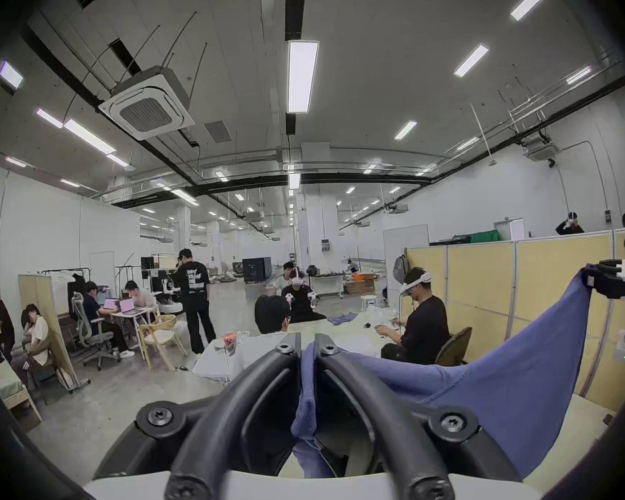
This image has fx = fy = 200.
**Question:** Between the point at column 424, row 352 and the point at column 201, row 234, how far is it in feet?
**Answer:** about 26.6 feet

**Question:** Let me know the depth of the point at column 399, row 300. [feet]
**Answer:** about 10.0 feet

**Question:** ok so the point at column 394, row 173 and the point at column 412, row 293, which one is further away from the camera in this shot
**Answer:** the point at column 394, row 173

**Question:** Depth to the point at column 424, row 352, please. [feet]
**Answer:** about 4.1 feet

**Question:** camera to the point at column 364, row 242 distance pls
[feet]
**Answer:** about 25.2 feet

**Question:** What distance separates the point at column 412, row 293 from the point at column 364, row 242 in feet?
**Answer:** about 20.7 feet

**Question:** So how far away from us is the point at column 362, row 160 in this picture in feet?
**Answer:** about 22.9 feet

